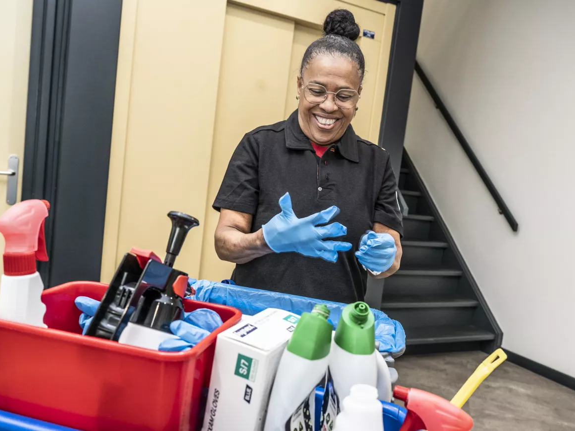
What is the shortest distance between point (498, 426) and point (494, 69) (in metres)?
2.46

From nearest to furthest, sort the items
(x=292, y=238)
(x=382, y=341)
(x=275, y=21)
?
(x=382, y=341)
(x=292, y=238)
(x=275, y=21)

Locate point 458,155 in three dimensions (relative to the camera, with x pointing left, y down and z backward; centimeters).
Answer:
(-139, -49, -363)

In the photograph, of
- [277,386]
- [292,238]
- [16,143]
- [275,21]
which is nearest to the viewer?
[277,386]

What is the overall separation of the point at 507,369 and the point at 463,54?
2415mm

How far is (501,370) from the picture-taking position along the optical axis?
2.96 metres

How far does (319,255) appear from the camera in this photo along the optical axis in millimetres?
826

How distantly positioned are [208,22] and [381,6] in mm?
1064

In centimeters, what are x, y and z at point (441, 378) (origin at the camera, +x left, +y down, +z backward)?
(-91, 97, -266)

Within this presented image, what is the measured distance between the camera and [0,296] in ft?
1.57

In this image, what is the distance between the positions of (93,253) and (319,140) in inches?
54.0

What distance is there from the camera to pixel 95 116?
6.50 feet

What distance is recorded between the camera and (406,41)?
2.67 meters

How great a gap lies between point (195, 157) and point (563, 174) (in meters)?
2.27

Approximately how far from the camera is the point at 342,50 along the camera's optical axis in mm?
1103

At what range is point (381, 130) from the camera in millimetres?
2677

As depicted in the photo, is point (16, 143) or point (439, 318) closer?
point (16, 143)

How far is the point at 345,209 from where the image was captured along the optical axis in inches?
44.6

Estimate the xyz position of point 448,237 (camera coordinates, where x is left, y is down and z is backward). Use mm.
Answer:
(-1324, 180, -3668)

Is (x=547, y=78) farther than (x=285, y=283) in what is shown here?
Yes

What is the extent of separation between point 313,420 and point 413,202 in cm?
367

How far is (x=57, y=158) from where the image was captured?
196 centimetres
